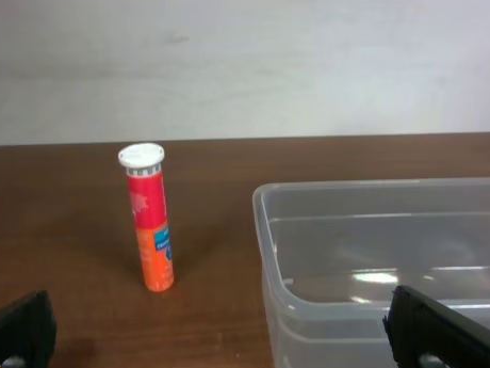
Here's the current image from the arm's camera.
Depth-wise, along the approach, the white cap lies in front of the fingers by 18 centimetres.
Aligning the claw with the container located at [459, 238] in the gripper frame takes 23 centimetres to the right and 12 centimetres down.
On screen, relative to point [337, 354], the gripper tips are higher.
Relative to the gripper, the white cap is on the left.
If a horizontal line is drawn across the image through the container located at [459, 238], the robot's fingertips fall below it.
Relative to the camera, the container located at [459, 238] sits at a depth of 33 centimetres.
